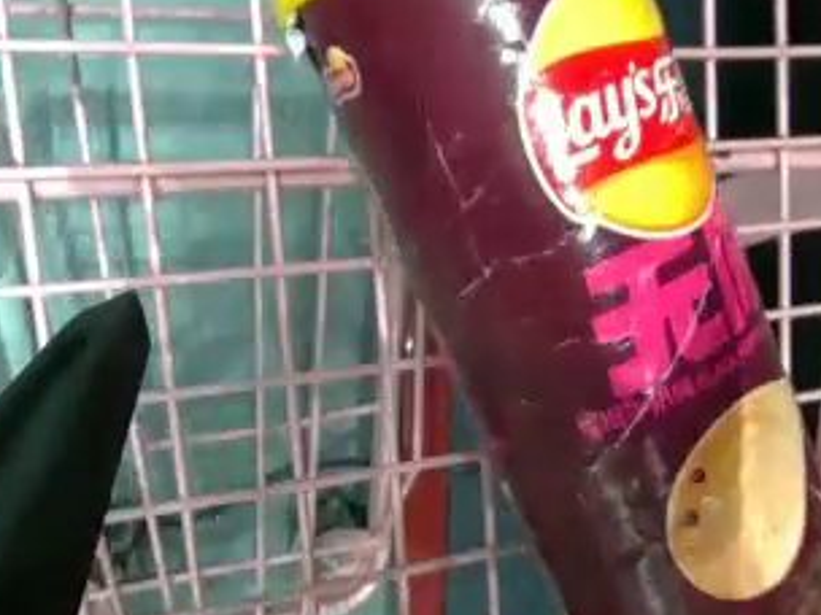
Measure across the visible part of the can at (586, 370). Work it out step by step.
Real size ≈ 5.9 cm
Edge pixels: (476, 410), (761, 309)
Size in pixels = √((761 − 476)² + (410 − 309)²) = 302 px
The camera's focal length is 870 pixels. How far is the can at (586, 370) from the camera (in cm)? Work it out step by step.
Distance = focal length × real size ÷ size in pixels = 870 × 5.9 ÷ 302 = 17.0 cm
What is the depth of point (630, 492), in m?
0.163
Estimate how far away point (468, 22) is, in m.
0.148
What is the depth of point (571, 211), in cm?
15.4
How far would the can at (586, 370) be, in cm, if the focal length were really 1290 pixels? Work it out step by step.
Distance = focal length × real size ÷ size in pixels = 1290 × 5.9 ÷ 302 = 25.2 cm
